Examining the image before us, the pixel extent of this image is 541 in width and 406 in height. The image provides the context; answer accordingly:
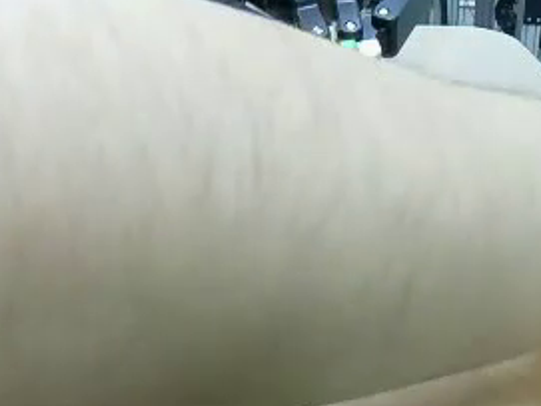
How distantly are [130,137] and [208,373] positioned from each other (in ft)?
0.137

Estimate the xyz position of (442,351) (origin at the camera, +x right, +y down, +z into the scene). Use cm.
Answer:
(3.5, 3.0, 14.2)

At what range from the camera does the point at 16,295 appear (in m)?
0.098

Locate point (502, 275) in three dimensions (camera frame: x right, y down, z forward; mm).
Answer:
(47, 14, 140)

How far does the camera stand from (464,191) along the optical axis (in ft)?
0.440

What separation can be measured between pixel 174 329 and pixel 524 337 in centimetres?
8.4

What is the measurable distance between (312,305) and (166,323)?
26mm

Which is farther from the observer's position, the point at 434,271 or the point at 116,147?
the point at 434,271

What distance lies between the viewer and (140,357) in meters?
0.112

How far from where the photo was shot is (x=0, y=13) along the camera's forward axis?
10.2 centimetres

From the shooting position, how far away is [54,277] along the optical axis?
0.329ft

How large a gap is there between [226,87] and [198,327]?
0.039m

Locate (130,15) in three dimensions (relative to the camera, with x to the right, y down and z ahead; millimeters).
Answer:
(-23, -31, 115)

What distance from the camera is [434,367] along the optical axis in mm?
145

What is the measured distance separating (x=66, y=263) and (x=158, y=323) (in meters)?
0.018

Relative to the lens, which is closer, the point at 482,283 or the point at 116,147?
the point at 116,147

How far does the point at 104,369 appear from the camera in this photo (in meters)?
0.110

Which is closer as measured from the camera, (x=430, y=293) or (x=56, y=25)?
(x=56, y=25)

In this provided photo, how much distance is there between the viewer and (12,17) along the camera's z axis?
0.103 meters

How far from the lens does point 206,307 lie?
0.370ft
